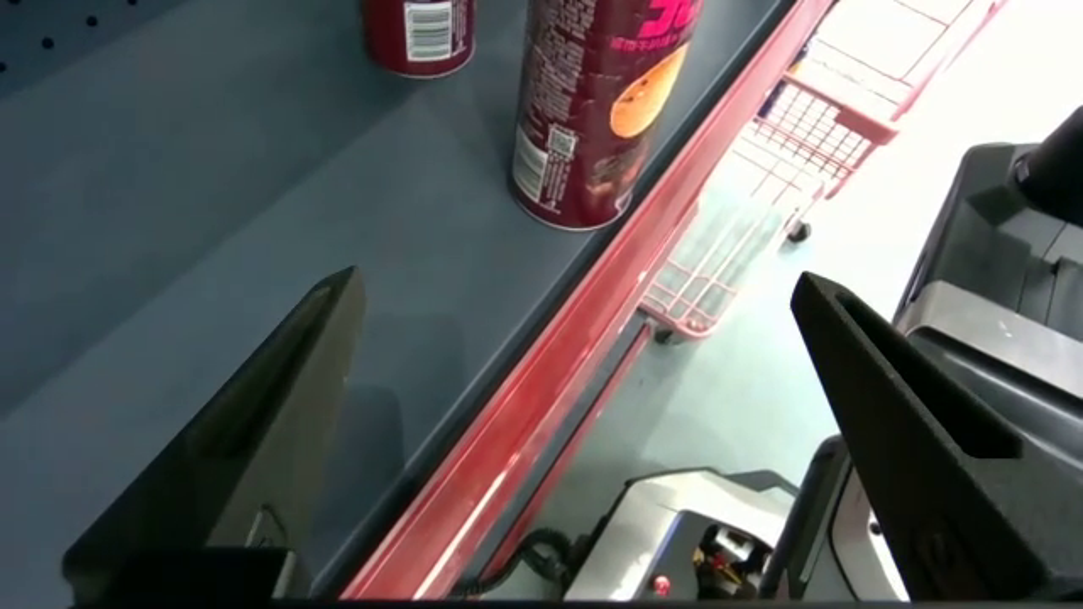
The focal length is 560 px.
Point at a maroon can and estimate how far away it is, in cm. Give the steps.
Pixel: (418, 31)
Opposite edges: (364, 38), (472, 38)
Apparent size = 472 - 364 = 108 px
Real size ≈ 5.9 cm
Depth = focal length · real size / apparent size = 560 · 5.9 / 108 = 30.6 cm
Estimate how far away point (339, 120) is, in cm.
29.4
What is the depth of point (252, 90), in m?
0.296
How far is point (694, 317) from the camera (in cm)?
129.3
